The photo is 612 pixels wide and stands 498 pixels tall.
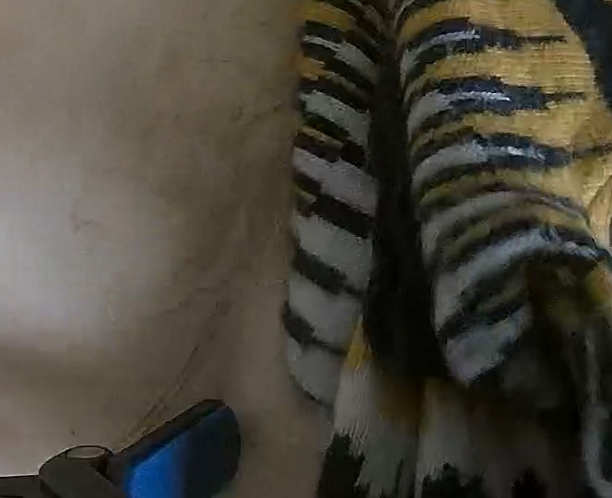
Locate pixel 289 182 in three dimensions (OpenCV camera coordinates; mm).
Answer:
(-4, -14, 146)

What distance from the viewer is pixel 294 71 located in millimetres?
152

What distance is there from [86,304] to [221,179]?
0.123 ft

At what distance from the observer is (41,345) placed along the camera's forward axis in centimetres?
12.7

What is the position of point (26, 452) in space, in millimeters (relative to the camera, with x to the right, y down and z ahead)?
(-56, 38, 122)

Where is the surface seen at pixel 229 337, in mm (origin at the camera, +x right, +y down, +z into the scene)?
(-16, 17, 136)

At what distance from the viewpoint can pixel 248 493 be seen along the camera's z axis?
0.423ft

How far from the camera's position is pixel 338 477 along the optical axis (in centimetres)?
12.5

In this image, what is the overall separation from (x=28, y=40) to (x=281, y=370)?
3.50 inches

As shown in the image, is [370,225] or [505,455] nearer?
[505,455]

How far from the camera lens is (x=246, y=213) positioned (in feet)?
0.465

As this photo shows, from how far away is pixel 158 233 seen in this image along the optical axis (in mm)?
136

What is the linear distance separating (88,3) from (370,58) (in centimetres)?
6.6

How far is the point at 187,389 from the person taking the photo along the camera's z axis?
0.132 metres

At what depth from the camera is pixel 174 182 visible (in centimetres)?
13.9

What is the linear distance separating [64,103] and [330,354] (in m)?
0.075

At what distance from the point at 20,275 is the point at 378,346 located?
0.235ft

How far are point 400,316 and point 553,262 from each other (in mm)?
30

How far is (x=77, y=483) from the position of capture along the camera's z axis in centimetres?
8.8
